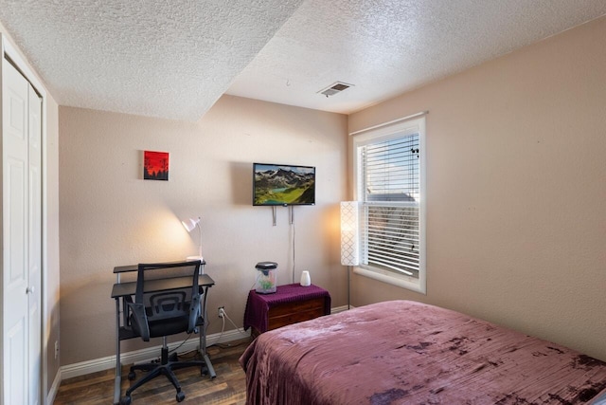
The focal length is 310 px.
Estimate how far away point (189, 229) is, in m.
2.88
